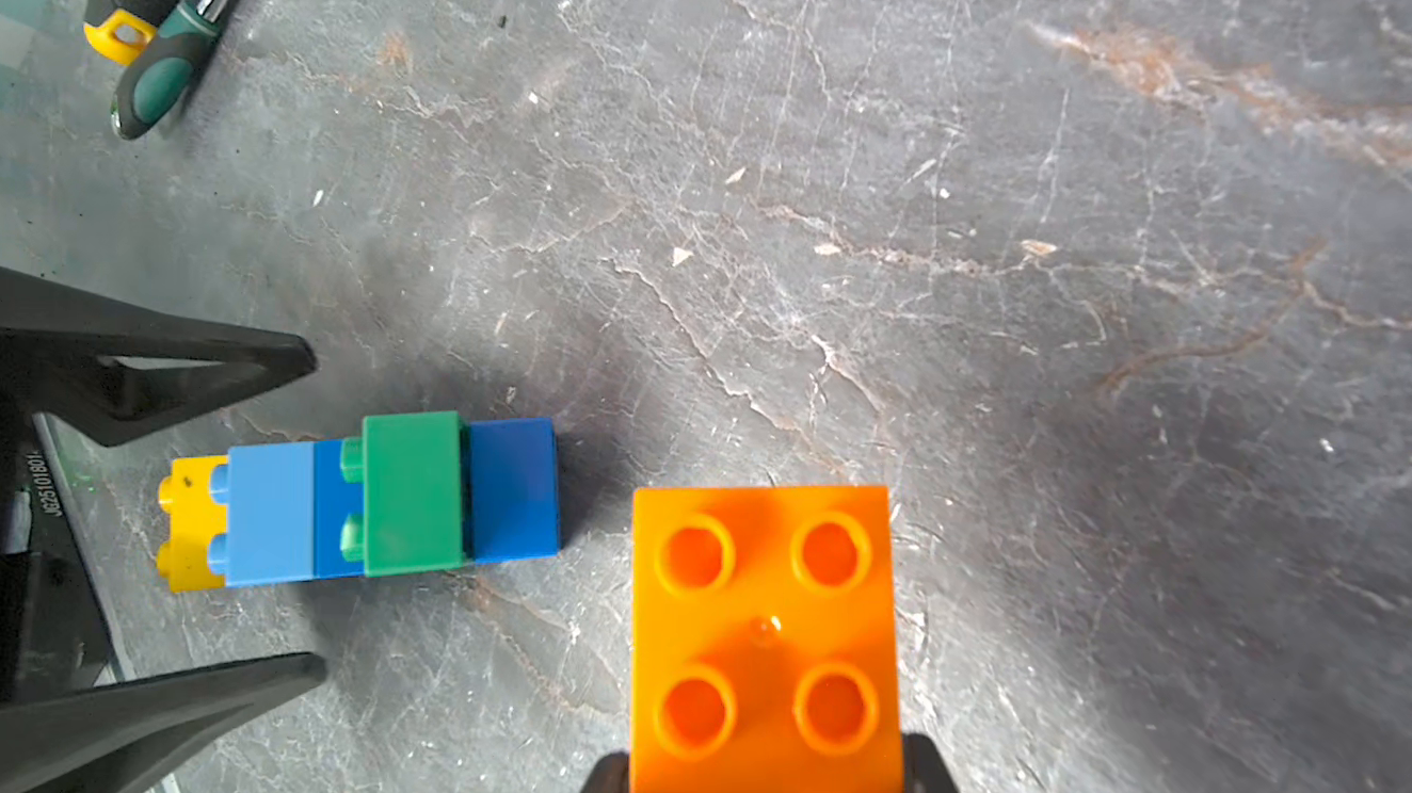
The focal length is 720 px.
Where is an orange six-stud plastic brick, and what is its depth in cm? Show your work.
Position in the image: (761, 628)
Edge pixels: (633, 719), (901, 714)
Span in pixels = √((901 − 633)² + (719 − 714)²) = 268 px
Physical span ≈ 3.2 cm
Depth = focal length × physical span / span in pixels = 720 × 3.2 / 268 = 8.6 cm
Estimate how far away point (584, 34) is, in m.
0.21
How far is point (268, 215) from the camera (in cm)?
28.4
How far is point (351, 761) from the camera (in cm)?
23.5
